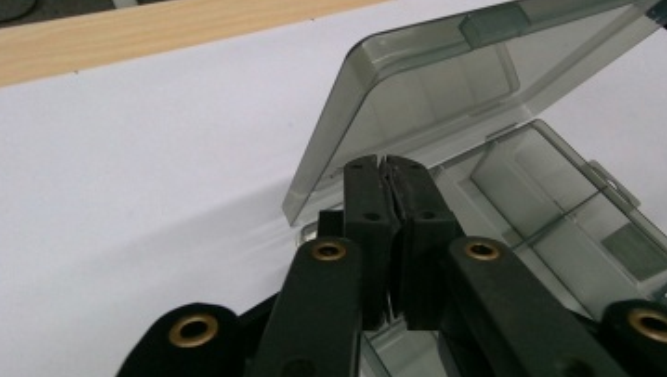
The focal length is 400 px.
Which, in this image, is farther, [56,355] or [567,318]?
[56,355]

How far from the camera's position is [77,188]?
25.4cm

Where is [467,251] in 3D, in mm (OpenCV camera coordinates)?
(24, 12, 72)

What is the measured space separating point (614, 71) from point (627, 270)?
239 mm

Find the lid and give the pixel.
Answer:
(480, 80)

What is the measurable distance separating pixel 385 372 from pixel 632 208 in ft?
0.64

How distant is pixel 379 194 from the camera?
0.09 meters

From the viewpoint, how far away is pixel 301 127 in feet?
1.00

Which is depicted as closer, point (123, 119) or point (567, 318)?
point (567, 318)

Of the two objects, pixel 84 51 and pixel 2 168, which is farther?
pixel 84 51

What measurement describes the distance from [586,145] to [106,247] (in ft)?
1.19

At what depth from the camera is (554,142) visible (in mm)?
270

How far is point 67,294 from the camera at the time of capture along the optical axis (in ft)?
0.72

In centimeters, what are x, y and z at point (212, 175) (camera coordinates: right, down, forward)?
(-7.9, -0.9, 27.1)

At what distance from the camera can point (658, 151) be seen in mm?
339

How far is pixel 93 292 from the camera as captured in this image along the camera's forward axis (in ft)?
0.72

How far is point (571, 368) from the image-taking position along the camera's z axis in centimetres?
4.9

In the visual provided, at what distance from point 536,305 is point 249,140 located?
0.835ft
